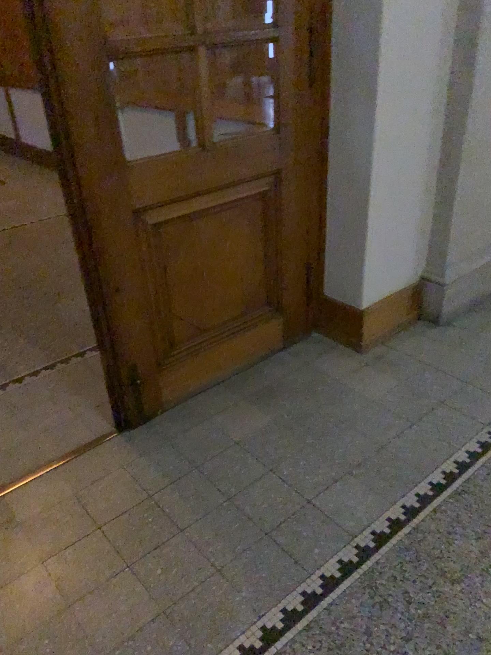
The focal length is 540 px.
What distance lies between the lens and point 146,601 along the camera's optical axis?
5.23ft

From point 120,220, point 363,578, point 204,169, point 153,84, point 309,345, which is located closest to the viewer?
point 363,578

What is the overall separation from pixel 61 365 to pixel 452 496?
189 centimetres

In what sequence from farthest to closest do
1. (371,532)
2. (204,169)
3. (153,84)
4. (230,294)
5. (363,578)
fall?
(153,84) > (230,294) > (204,169) > (371,532) > (363,578)

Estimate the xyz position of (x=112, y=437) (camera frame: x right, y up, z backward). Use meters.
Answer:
(-0.55, -0.48, -2.24)

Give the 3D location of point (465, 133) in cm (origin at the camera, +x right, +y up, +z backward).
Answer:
(100, 85, -245)

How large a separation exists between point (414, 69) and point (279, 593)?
82.0 inches

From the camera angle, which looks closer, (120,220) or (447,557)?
(447,557)

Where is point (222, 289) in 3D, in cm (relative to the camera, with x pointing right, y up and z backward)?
(-10, 14, -236)

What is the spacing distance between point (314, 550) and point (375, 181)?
1526mm

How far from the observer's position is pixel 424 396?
7.75 ft

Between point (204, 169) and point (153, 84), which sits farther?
point (153, 84)

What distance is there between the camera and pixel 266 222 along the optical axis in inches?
94.6

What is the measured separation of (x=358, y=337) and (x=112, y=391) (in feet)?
3.97

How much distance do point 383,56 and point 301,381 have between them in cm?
140

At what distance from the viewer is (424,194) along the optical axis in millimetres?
2607

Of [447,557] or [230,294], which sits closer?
[447,557]

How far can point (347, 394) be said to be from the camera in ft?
7.91

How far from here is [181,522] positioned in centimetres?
184

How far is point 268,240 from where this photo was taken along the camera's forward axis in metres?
2.45

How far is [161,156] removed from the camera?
1.96 meters

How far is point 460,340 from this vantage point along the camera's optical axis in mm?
2732

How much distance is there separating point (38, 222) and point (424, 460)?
396 centimetres
